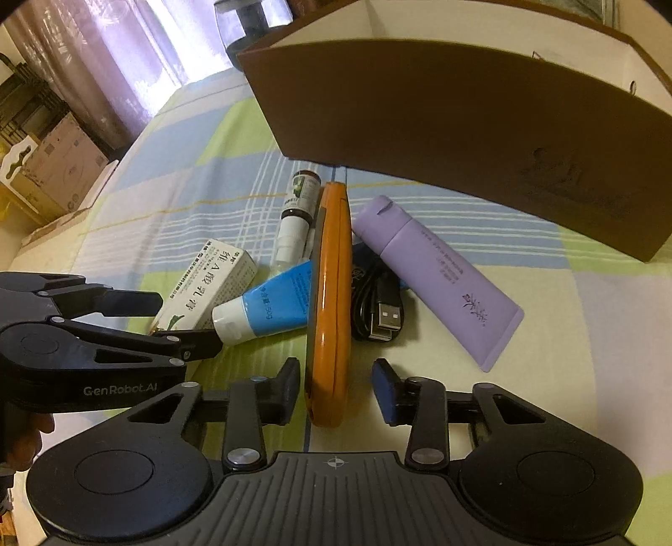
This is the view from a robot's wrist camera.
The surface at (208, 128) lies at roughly 14 inches from the camera.
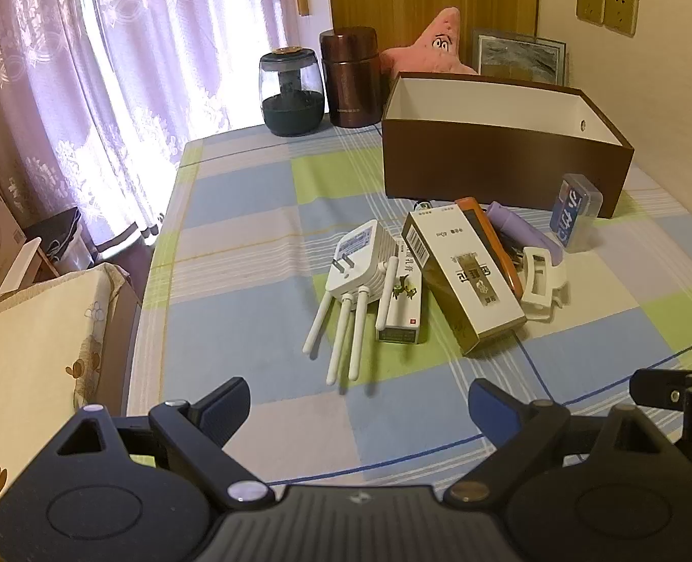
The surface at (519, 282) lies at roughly 14 inches from the camera.
